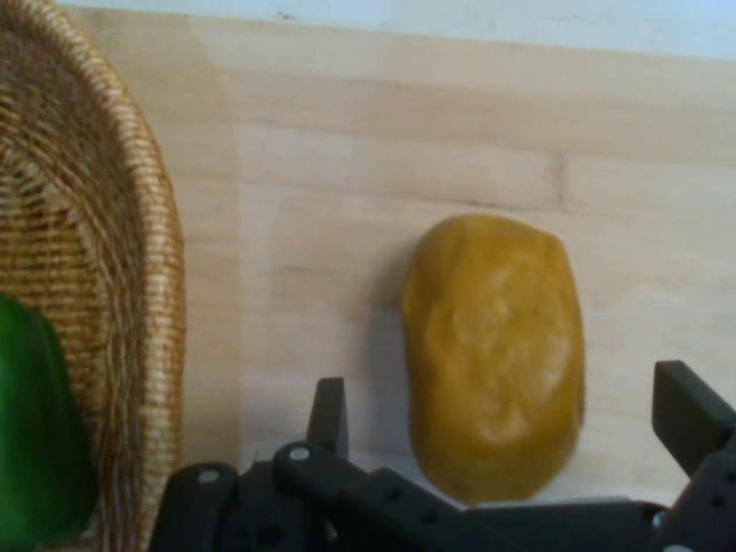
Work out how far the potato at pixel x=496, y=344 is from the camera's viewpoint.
21.2 cm
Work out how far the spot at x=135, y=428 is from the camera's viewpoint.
22.9 cm
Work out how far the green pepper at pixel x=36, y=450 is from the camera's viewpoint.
19.6 cm
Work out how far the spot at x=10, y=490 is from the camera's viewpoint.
18.4 cm
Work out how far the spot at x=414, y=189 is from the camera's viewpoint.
27.1 cm
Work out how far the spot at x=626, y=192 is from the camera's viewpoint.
27.0 cm
